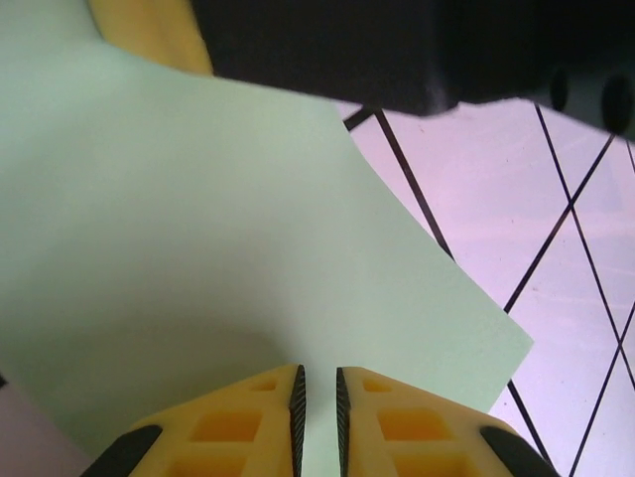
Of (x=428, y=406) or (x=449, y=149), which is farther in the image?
(x=449, y=149)

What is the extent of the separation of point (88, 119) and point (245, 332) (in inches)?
2.20

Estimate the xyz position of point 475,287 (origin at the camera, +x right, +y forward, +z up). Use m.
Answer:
(0.062, 0.151, -0.018)

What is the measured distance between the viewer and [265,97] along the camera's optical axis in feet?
0.332

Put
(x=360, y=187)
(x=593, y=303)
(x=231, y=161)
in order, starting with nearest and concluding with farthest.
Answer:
(x=231, y=161) → (x=360, y=187) → (x=593, y=303)

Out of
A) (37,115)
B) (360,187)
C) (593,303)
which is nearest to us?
(37,115)

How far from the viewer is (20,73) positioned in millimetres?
72

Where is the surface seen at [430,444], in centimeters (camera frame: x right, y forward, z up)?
(1.7, 5.9, -3.1)

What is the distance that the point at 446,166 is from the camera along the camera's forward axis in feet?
0.472

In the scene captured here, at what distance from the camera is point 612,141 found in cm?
24.2

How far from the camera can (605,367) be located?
220 mm

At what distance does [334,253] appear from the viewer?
0.109 meters

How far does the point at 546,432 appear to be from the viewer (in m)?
0.178

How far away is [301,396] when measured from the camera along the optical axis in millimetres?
84

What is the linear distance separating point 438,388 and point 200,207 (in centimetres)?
10.1

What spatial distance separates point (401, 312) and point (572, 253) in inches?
5.17

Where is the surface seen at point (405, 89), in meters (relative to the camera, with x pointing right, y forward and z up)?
(0.012, 0.052, 0.020)

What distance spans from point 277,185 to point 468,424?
0.068 meters

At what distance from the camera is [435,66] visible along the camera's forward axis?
5.0 centimetres

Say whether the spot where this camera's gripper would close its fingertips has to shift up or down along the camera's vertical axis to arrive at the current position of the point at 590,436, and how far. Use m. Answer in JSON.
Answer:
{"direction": "down", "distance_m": 0.069}

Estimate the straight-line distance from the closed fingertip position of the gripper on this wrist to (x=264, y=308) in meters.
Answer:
0.023

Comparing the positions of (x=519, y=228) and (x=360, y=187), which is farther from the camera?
(x=519, y=228)

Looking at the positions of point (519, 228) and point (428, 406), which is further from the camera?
point (519, 228)

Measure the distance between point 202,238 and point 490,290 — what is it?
4.71 inches

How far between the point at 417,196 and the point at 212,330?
82 mm

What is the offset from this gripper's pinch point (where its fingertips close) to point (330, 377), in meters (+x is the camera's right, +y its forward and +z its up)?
(0.003, 0.012, -0.003)

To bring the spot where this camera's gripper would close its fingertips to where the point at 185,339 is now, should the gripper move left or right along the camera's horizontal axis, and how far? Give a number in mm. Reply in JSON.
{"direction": "left", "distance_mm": 29}
